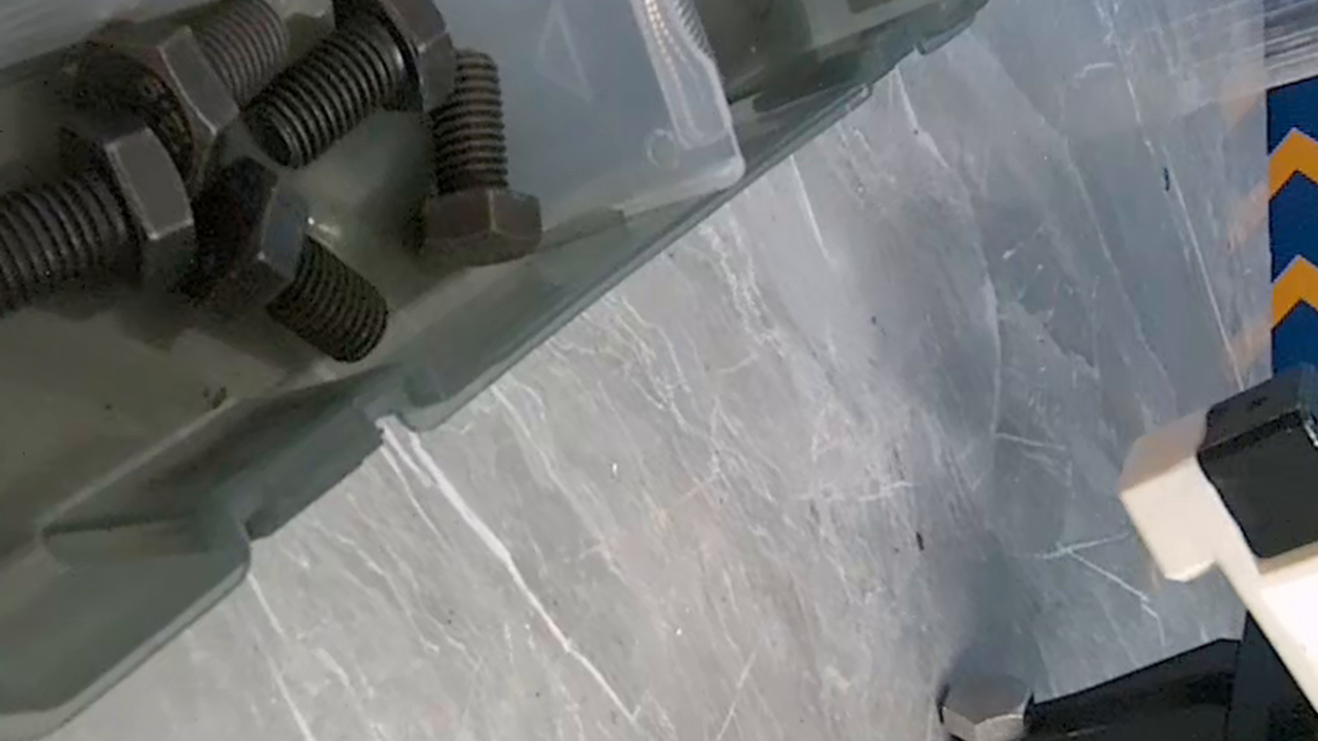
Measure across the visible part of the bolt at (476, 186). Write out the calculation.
Physical span ≈ 3.7 cm
Edges: (466, 52), (483, 263)
Apparent span = √((483 − 466)² + (263 − 52)²) = 212 px
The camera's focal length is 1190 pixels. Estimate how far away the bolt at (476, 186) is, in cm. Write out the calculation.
Depth = focal length × physical span / apparent span = 1190 × 3.7 / 212 = 20.8 cm
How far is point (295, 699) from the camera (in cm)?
20.4
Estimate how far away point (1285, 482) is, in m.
0.270
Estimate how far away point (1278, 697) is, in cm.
31.0
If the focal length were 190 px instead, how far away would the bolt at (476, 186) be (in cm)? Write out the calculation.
Depth = focal length × physical span / apparent span = 190 × 3.7 / 212 = 3.3 cm
